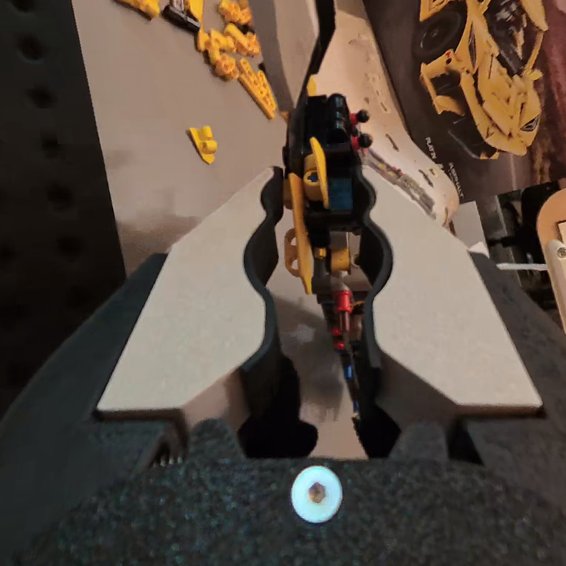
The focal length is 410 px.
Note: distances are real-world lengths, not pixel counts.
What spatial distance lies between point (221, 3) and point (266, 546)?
324 mm

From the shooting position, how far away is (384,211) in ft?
0.343

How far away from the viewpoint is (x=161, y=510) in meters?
0.055

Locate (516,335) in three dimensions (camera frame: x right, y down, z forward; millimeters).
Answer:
(43, 9, 73)

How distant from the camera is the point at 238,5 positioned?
11.41 inches

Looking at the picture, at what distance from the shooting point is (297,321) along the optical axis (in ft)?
0.985

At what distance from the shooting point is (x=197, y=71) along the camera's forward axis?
0.845 feet

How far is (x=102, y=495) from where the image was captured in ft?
0.189

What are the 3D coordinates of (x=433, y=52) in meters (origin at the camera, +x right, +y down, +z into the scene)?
(0.190, -0.291, 0.448)

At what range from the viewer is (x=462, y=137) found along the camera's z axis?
18.74 inches

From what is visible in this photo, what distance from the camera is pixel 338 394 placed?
32.6 cm

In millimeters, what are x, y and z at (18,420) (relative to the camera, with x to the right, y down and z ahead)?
(-39, 19, 71)

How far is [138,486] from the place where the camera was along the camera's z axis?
58 mm
